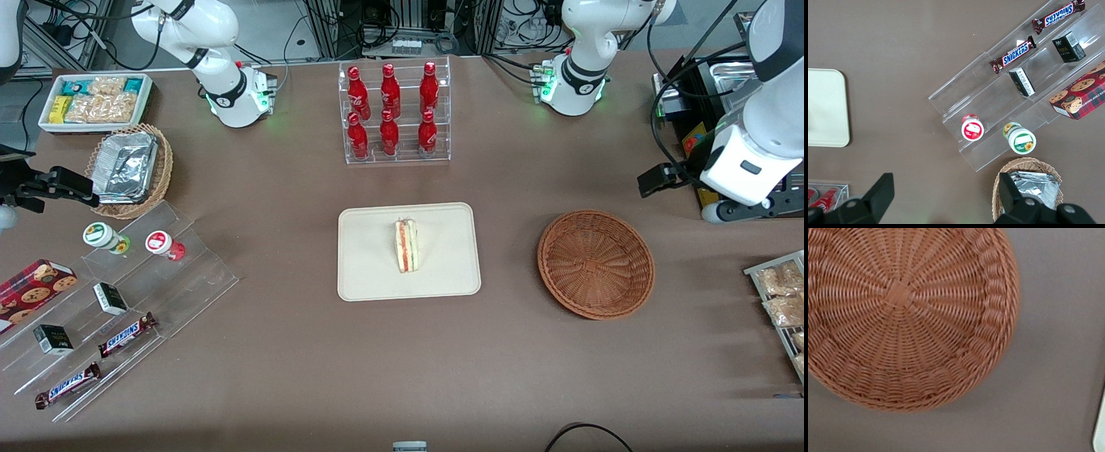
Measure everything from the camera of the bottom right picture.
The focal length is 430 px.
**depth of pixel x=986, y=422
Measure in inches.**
24.4 inches.

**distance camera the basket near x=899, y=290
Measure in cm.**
55.5 centimeters.

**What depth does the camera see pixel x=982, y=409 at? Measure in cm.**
61.5 centimeters.

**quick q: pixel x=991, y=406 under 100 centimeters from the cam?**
Yes.

